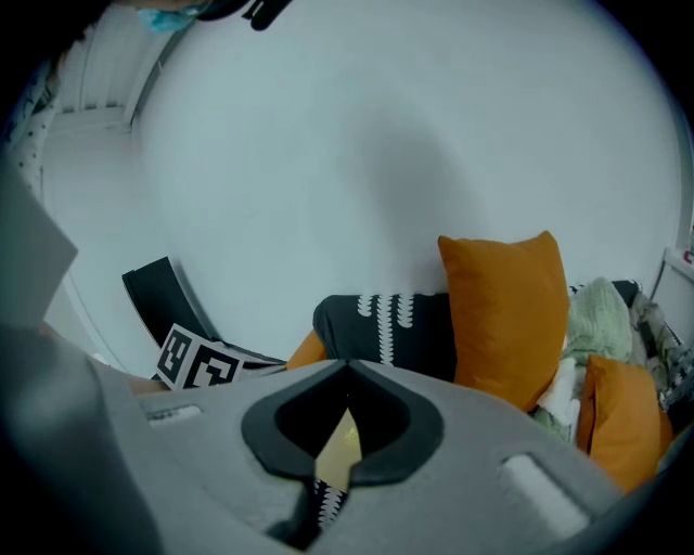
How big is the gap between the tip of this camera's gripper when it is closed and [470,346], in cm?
32.1

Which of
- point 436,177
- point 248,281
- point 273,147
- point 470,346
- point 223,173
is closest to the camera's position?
point 470,346

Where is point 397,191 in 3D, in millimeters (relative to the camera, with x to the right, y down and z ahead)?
(130, -236, 403)

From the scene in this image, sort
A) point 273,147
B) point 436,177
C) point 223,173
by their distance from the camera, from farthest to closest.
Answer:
point 223,173 > point 273,147 > point 436,177

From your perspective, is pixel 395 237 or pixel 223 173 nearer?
pixel 395 237

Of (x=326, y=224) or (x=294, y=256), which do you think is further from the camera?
(x=294, y=256)

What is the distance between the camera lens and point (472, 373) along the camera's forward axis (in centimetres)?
27.0

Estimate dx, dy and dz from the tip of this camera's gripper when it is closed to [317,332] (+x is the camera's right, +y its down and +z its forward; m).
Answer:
(-0.110, 0.143, 0.470)

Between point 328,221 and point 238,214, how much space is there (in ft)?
1.427

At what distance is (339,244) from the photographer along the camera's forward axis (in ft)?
1.707

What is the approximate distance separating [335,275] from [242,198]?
1.640 ft

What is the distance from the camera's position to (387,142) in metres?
0.352

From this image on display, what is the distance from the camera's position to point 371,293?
557 mm

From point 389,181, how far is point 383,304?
36.0 centimetres

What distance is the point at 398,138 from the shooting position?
339mm

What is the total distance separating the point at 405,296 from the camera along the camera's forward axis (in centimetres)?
50.0

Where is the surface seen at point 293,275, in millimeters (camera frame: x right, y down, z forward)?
(-225, -11, 638)

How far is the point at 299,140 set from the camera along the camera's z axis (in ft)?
1.337

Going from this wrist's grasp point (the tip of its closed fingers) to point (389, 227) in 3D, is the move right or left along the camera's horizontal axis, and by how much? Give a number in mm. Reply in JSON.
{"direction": "right", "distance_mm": 123}

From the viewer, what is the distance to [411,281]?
19.54 inches

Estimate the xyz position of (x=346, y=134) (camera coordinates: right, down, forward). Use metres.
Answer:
(-0.008, -0.400, 0.370)

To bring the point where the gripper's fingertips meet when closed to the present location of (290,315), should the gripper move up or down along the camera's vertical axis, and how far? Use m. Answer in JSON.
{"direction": "down", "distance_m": 0.128}

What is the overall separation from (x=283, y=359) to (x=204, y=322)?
99.0 cm

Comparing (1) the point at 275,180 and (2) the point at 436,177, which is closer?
(2) the point at 436,177

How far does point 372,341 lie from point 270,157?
0.721 m

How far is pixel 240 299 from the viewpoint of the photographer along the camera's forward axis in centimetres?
84.6

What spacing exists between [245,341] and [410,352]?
3.878ft
